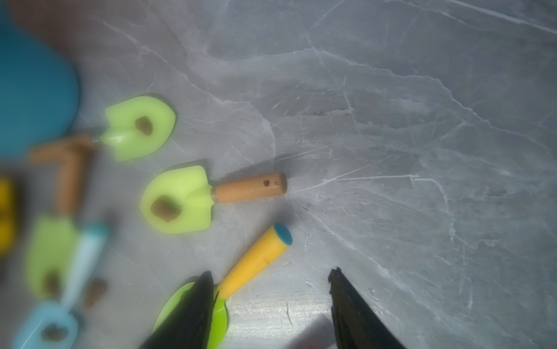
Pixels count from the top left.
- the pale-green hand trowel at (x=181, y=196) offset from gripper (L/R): 5 inches left
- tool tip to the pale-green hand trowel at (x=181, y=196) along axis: 6 inches
